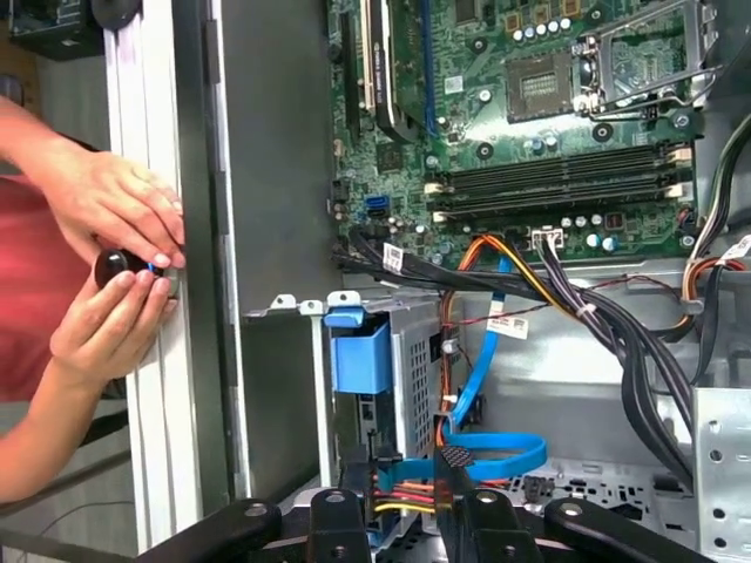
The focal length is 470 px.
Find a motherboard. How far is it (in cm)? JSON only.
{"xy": [525, 122], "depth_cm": 31.6}
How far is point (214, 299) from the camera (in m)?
0.230
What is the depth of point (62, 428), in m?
0.535
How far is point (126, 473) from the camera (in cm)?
151.1
